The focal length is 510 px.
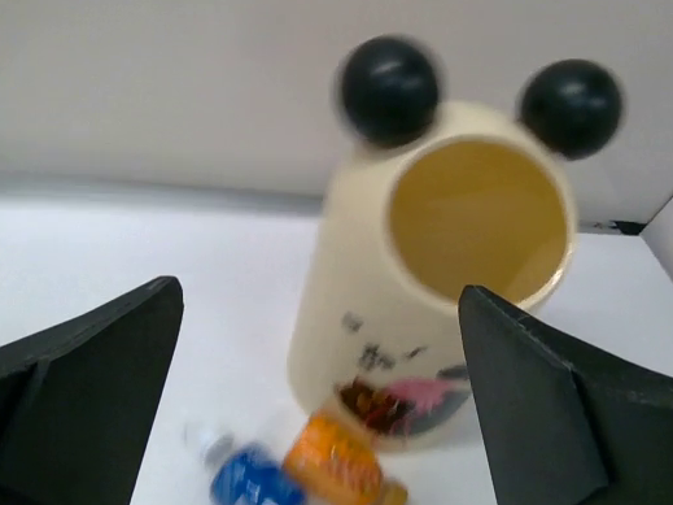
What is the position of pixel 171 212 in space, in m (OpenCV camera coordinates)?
(-0.230, -0.057, 0.712)

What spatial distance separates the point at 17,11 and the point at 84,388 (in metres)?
0.597

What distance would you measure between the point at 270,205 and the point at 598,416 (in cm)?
69.7

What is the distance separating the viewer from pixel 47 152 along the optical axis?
671 millimetres

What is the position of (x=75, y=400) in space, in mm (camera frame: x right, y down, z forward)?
(-48, 27, 93)

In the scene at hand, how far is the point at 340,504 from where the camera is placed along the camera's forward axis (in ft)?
1.525

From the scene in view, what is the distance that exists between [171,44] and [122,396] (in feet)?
1.811

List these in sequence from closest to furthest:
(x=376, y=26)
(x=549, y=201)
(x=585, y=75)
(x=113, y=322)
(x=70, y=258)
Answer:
1. (x=113, y=322)
2. (x=585, y=75)
3. (x=549, y=201)
4. (x=376, y=26)
5. (x=70, y=258)

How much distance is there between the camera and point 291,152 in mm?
707

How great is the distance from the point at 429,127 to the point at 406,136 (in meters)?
0.022

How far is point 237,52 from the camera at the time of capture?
58.9 cm

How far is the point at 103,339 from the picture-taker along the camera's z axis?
0.103m

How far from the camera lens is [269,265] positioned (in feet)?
2.218

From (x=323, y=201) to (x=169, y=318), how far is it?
2.098 feet

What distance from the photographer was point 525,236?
15.43 inches

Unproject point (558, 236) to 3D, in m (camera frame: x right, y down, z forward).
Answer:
(0.160, -0.011, 0.365)

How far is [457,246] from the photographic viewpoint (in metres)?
0.424

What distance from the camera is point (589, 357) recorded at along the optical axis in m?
0.090

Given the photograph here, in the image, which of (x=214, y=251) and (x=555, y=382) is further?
(x=214, y=251)

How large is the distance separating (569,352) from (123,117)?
0.659 meters

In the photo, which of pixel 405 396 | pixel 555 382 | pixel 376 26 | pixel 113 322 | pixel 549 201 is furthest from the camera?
pixel 376 26

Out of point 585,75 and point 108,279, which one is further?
point 108,279

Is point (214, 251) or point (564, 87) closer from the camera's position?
point (564, 87)
